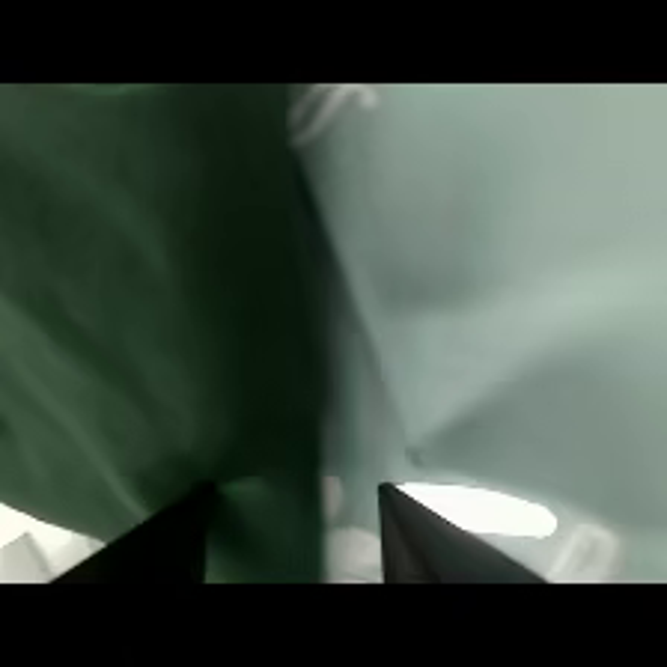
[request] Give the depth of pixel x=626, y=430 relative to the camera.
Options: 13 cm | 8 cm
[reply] 13 cm
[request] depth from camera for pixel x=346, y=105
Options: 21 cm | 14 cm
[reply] 14 cm
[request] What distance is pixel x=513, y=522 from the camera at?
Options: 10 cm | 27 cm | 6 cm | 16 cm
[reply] 16 cm
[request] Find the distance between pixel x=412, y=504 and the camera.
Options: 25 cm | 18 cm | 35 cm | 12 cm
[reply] 18 cm
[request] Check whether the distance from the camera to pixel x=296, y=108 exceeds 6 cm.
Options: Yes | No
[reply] Yes
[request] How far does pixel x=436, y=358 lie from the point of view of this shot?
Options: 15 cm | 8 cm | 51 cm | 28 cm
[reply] 15 cm
